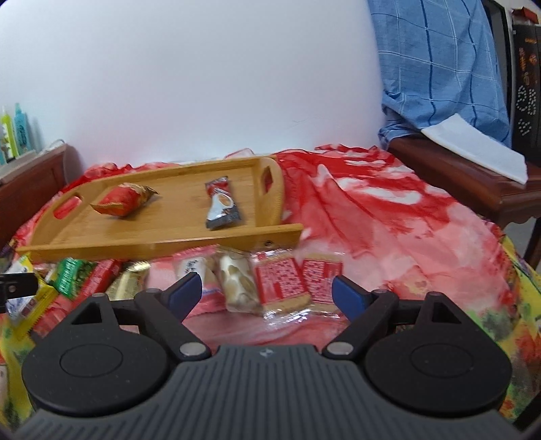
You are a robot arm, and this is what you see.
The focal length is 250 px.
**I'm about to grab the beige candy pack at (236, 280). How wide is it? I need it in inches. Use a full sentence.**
The width across the beige candy pack at (236, 280) works out to 1.1 inches.

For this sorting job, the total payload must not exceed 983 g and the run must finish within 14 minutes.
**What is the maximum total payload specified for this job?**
The maximum total payload is 983 g.

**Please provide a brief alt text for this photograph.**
Gripper facing small packets on a patterned tablecloth

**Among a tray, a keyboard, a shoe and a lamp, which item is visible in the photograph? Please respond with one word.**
Tray

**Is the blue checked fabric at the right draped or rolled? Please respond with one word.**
Draped

